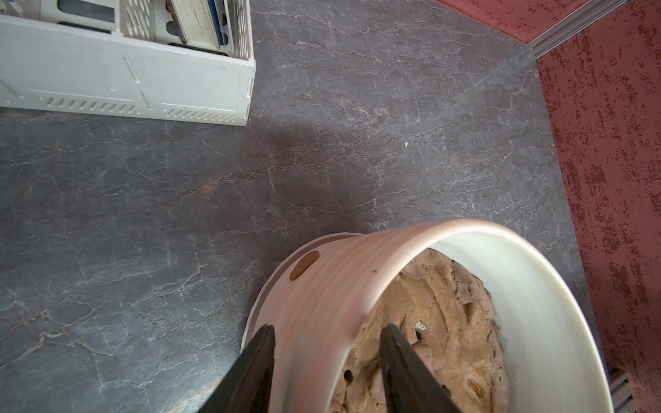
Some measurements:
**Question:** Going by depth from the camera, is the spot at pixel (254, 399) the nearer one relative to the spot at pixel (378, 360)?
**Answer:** Yes.

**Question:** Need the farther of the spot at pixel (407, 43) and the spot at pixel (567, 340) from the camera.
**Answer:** The spot at pixel (407, 43).

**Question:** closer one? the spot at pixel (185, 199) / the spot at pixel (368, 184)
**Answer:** The spot at pixel (185, 199).

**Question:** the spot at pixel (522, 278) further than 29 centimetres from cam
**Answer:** No.

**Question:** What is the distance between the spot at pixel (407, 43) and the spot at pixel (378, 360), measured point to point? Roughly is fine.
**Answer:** 43 centimetres.

